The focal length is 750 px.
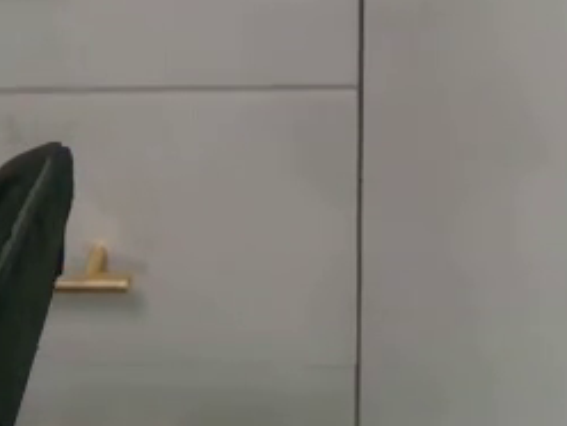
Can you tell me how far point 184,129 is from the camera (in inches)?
14.47

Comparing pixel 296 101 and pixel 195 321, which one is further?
pixel 195 321

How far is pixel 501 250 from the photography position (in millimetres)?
415

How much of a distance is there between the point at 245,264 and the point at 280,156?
8.5 centimetres

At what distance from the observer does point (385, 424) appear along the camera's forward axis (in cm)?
54.8

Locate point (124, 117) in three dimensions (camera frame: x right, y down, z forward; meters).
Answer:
(-0.078, -0.046, 0.365)

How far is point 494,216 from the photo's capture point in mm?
397

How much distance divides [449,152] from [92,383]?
0.311 m

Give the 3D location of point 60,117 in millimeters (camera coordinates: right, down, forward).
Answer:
(-109, -47, 367)

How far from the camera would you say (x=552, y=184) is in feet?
1.243

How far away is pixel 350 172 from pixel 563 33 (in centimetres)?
12.2

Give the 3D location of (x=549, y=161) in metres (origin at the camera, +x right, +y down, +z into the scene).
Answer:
(0.133, -0.026, 0.368)

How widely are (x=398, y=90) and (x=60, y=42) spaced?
15.6 centimetres

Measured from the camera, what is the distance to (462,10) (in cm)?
31.2

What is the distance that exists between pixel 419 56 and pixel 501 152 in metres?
0.071

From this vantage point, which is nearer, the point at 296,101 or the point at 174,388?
the point at 296,101

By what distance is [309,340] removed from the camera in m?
0.481

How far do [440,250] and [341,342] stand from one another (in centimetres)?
10.1

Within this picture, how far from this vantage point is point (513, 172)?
37.4cm

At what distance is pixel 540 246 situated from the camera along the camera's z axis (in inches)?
16.17

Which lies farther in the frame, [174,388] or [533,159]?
[174,388]
